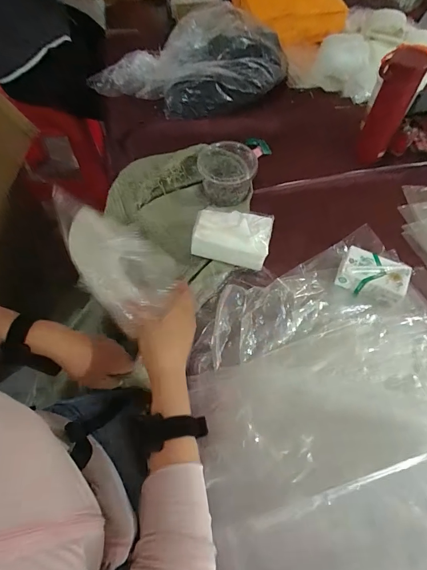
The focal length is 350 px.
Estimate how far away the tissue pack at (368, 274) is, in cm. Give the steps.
Edge pixels: (339, 266), (407, 290)
True size ≈ 12.7 cm
Size in pixels = √((407 − 339)² + (290 − 266)²) = 72 px
Distance = focal length × true size / size in pixels = 350 × 12.7 / 72 = 61.7 cm
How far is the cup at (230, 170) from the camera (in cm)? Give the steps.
Edge pixels: (227, 141), (227, 207)
True size ≈ 13.3 cm
Size in pixels = 207 − 141 = 66 px
Distance = focal length × true size / size in pixels = 350 × 13.3 / 66 = 70.5 cm
